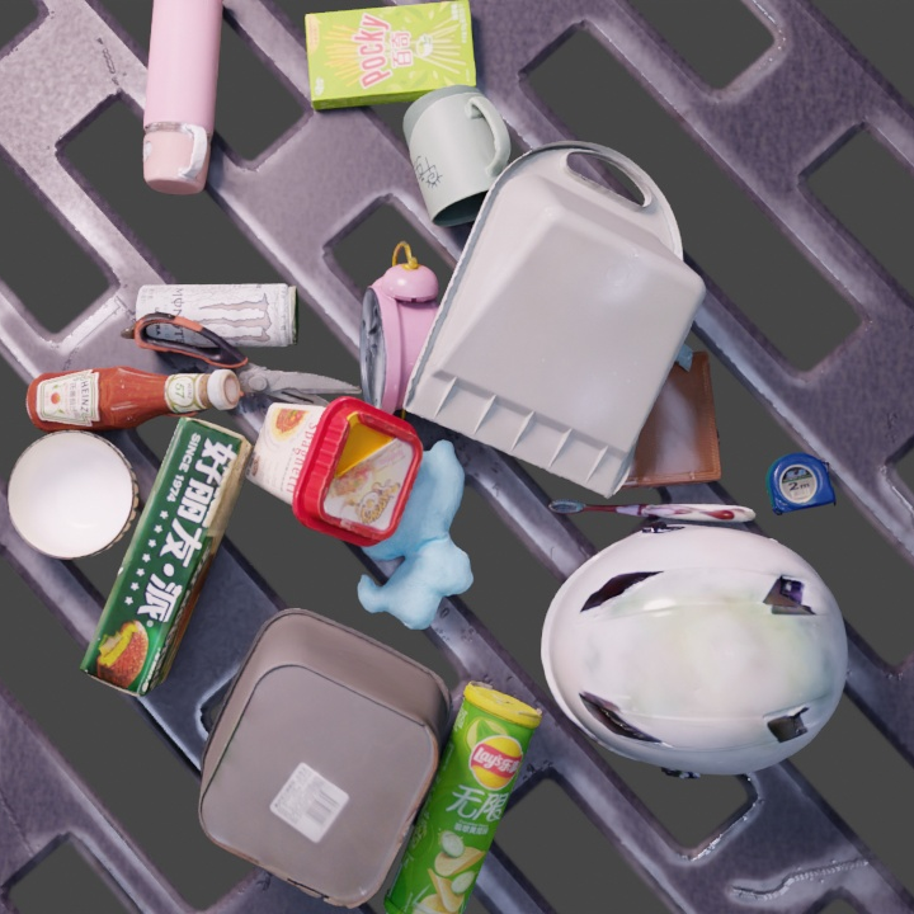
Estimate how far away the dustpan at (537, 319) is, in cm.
102.8
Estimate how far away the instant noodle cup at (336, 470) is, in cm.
102.6
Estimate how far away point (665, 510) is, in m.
1.063
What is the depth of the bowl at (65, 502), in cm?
107.2
